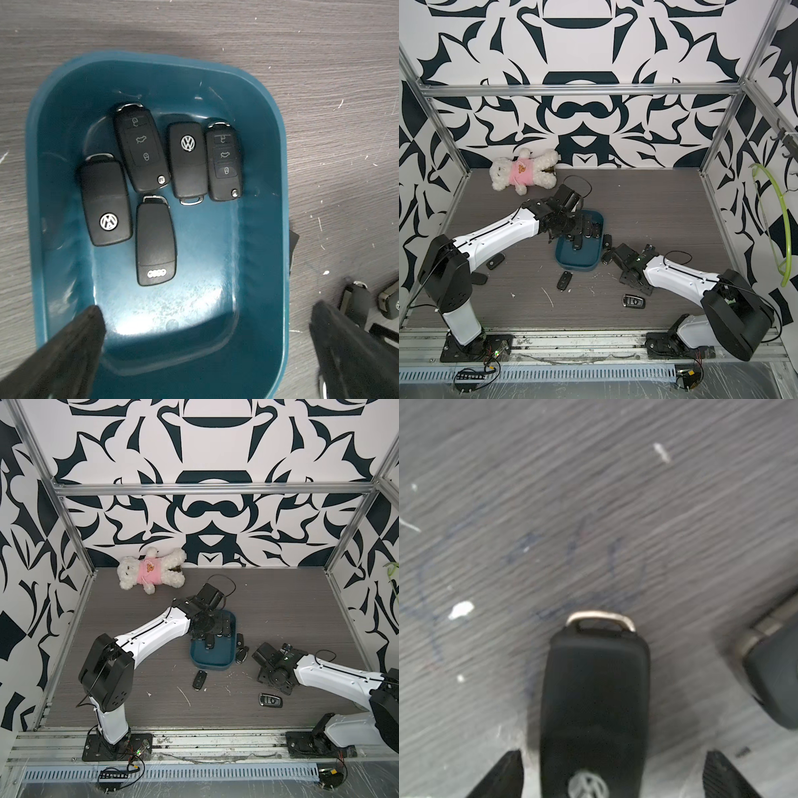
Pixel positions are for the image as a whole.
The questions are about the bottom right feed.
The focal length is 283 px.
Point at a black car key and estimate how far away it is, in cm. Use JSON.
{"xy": [593, 724], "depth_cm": 7.9}
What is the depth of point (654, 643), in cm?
9.5
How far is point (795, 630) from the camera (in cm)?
7.9
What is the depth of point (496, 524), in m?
0.088
